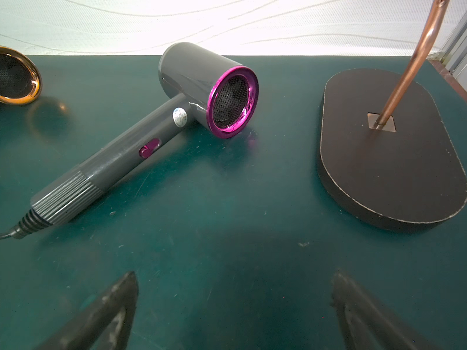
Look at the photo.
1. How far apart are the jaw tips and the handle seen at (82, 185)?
163 millimetres.
